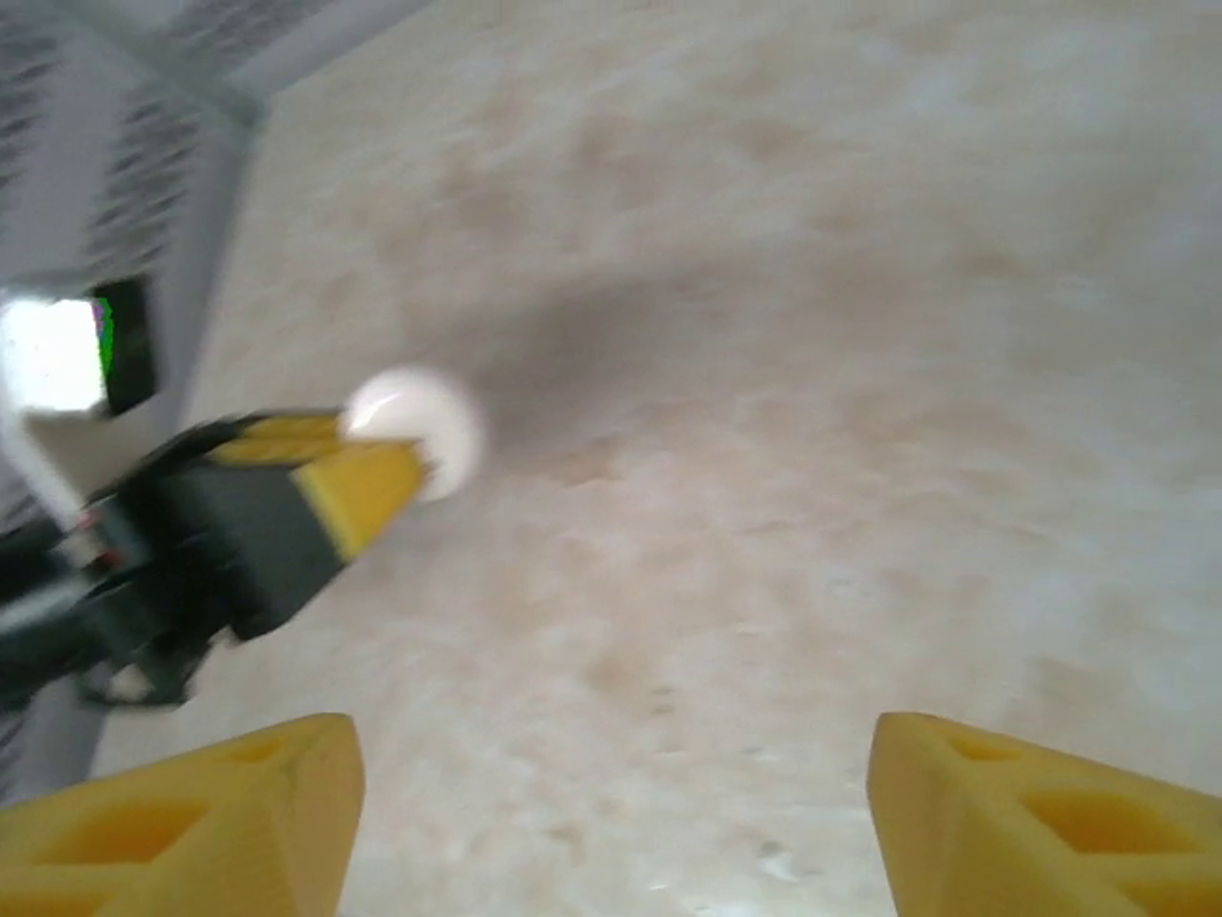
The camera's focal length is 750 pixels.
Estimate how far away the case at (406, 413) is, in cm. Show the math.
Real size ≈ 4.6 cm
Opposite edges: (368, 381), (474, 471)
Apparent size = √((474 - 368)² + (471 - 381)²) = 139 px
Distance from the camera = focal length · real size / apparent size = 750 · 4.6 / 139 = 24.8 cm
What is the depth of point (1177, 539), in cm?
25.7
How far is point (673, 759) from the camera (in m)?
0.345
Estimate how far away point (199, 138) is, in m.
0.820
